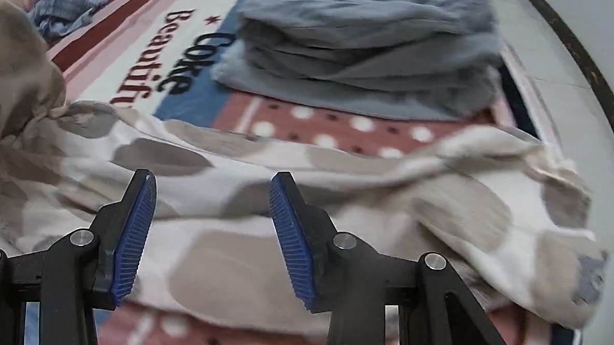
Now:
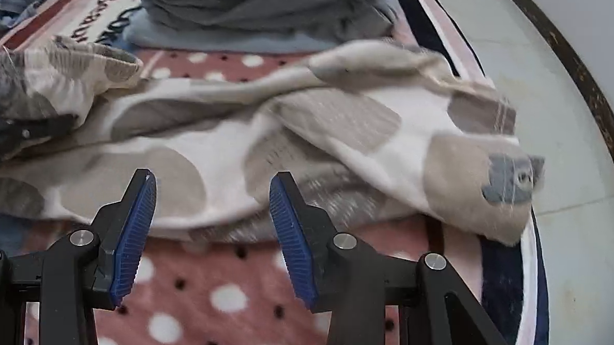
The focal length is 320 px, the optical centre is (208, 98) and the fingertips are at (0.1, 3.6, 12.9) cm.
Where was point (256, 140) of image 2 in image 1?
[396, 240]
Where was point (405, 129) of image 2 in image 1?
[516, 225]
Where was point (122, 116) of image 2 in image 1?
[240, 191]
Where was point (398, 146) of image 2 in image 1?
[513, 246]
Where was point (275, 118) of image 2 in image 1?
[412, 214]
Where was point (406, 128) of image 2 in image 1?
[517, 223]
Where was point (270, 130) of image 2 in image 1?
[408, 227]
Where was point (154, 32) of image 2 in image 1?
[250, 77]
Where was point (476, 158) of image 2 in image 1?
[569, 260]
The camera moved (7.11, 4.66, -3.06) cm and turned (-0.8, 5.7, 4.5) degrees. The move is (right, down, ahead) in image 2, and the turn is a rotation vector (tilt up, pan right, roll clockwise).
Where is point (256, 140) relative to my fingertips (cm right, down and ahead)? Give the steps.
Same point in image 1: (396, 240)
Lens distortion: too large to triangulate
Depth by eye: about 19.9 cm
Right of the camera = (x - centre x) * depth / focal length = (256 - 208) * 19.9 / 320 = 3.0 cm
Down from the camera = (y - centre y) * depth / focal length = (140 - 98) * 19.9 / 320 = 2.6 cm
From the fingertips = (right, down, depth) - fingertips = (3.0, 2.6, 19.9) - (0.1, 3.6, 12.9) = (2.9, -1.0, 7.0) cm
Would closing now pinch that exact spot? no
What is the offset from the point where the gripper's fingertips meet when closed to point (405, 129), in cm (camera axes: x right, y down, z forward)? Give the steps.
Same point in image 1: (516, 225)
Lens distortion: too large to triangulate
Depth by eye: about 16.9 cm
Right of the camera: about 12.2 cm
Down from the camera: about 1.9 cm
From the fingertips = (right, down, depth) - fingertips = (12.2, 1.9, 16.9) - (0.1, 3.6, 12.9) = (12.1, -1.7, 4.0) cm
Would closing now pinch that exact spot? no
